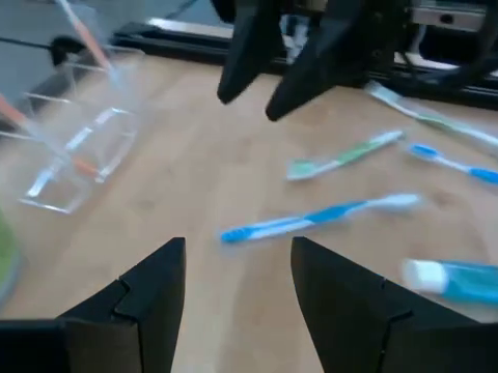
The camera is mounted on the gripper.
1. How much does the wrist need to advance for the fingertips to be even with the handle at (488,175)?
9.2 in.
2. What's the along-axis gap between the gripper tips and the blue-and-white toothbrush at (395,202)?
7.2 in.
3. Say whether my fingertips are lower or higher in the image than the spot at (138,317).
Higher.
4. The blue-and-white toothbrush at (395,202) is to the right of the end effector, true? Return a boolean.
True
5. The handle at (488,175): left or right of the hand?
Right.
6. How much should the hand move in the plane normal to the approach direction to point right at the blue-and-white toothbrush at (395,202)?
Right: 6.3 in, down: 2.3 in.
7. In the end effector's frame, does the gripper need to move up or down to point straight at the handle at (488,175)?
Down.
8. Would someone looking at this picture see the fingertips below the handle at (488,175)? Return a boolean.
True.
